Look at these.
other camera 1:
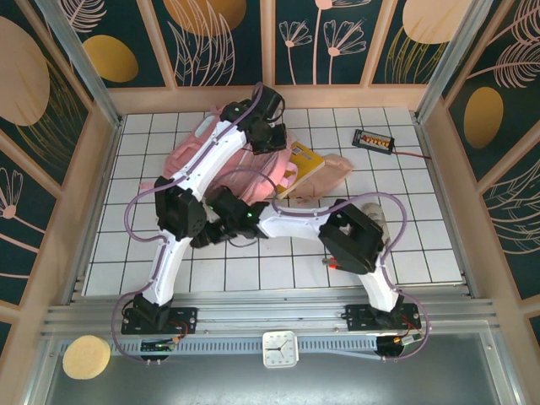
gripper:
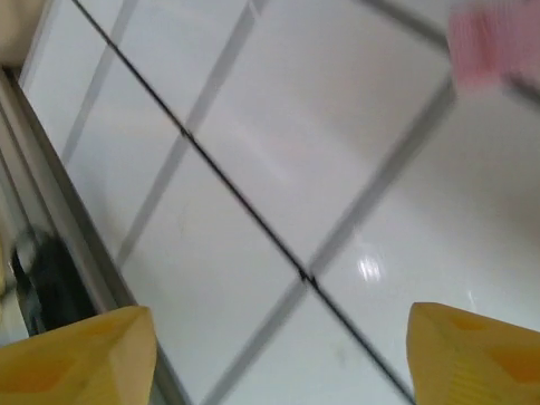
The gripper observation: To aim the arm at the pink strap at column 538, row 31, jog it 0.077 metres right and 0.050 metres up.
